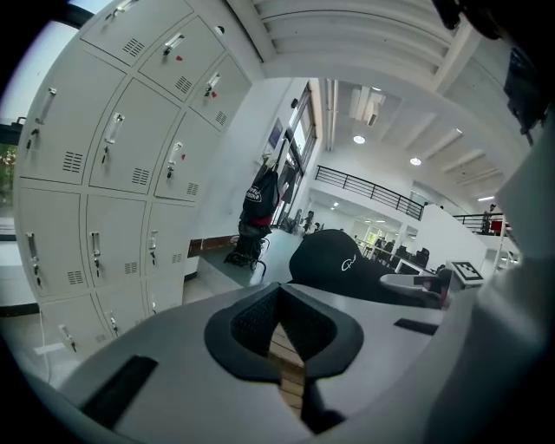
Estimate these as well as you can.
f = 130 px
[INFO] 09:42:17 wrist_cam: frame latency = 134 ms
Depth reading at the point at pixel (x=334, y=264)? No need to be exact. Don't use digits.

Twenty-three centimetres.

The point at pixel (x=257, y=212) and pixel (x=269, y=146): which is further from the camera?

Pixel (x=269, y=146).

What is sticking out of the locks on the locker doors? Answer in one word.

Keys

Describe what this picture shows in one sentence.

A fisheye view from a gripper shows a bright indoor space with pale metal storage units on the left, a black rounded object in the middle and an upper level with a railing behind.

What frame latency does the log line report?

134 ms

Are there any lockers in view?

Yes, on the left.

